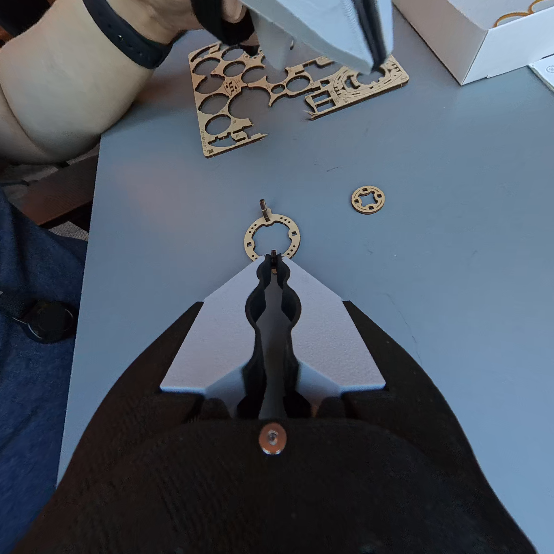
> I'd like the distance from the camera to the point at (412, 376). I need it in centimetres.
6.7 cm
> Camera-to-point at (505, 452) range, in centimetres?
10.8 cm
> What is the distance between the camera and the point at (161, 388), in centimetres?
6.4 cm
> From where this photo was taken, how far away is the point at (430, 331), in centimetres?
13.0 cm
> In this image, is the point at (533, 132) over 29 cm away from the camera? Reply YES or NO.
NO
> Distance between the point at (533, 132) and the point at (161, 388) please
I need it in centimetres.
25.9 cm
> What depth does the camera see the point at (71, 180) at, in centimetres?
36.8 cm
